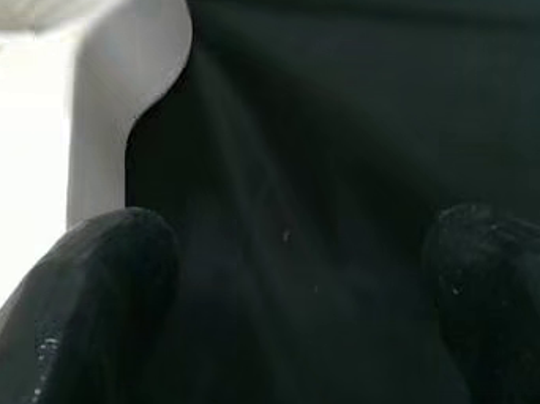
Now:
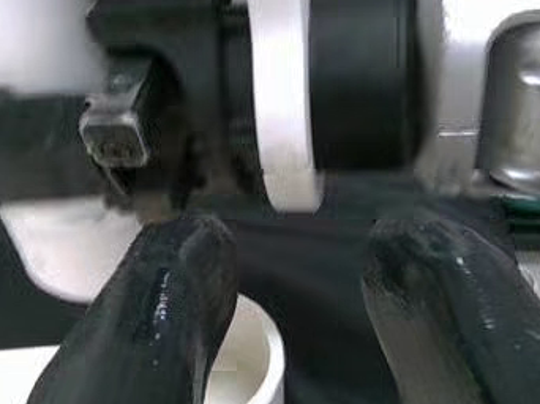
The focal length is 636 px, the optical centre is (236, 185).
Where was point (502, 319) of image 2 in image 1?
on the gripper
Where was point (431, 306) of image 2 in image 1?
on the gripper
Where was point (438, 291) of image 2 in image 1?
on the gripper
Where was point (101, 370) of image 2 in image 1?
on the gripper
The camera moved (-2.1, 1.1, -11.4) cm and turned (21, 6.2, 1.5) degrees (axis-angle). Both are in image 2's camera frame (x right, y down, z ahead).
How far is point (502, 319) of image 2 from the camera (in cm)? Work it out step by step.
Same point in image 1: it moves with the camera, so can't triangulate
Depth: about 6.5 cm
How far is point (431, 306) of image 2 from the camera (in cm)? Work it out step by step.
Same point in image 1: it moves with the camera, so can't triangulate
Depth: about 7.2 cm
